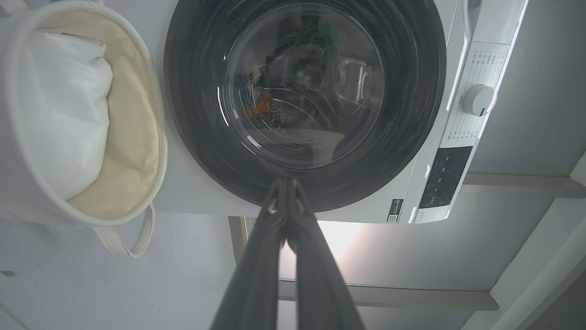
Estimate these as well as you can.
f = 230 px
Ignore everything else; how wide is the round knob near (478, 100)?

around 4.2 centimetres

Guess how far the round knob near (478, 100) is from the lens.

around 35.6 centimetres

